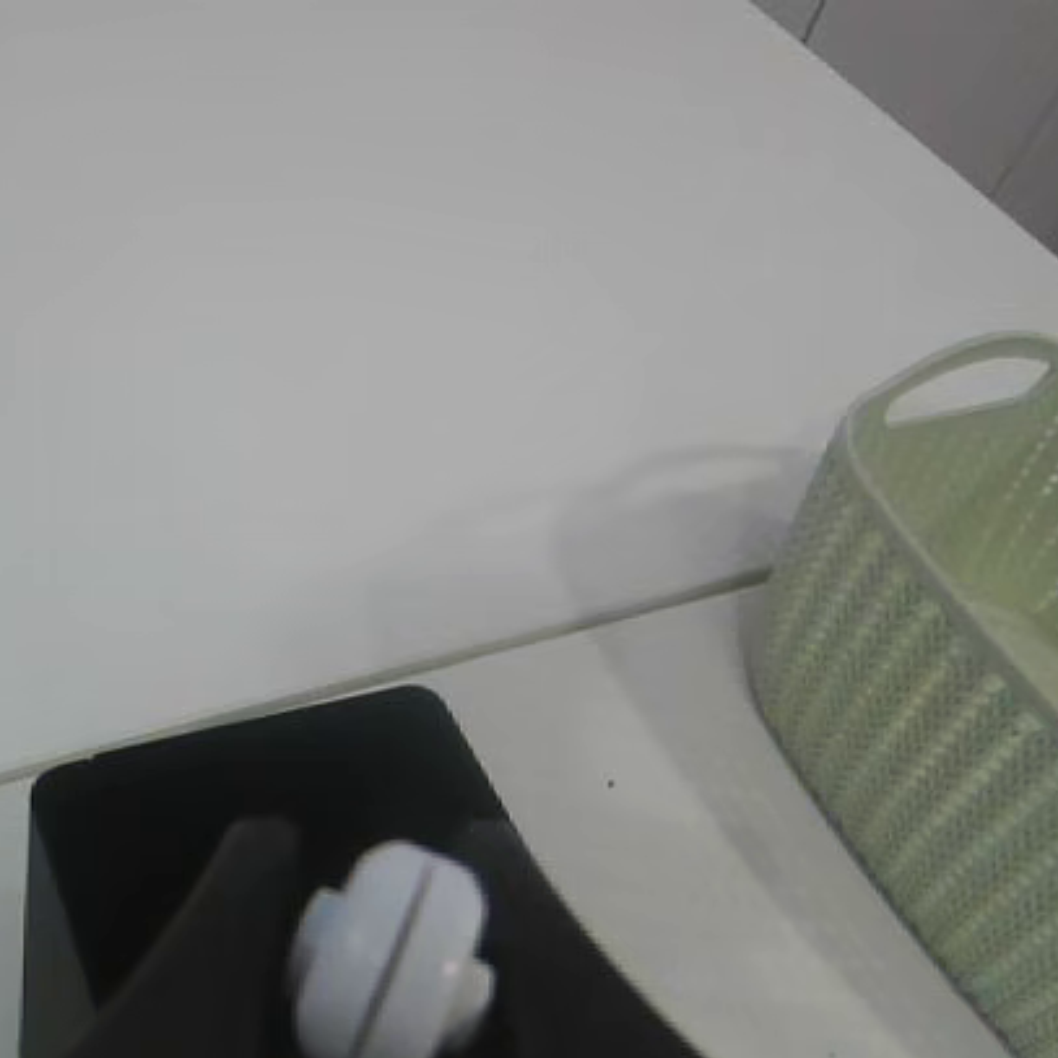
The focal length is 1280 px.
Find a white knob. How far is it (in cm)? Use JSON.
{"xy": [391, 986], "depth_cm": 8.7}
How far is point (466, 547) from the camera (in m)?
0.40
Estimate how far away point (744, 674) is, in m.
0.39
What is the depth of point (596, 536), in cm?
41.9
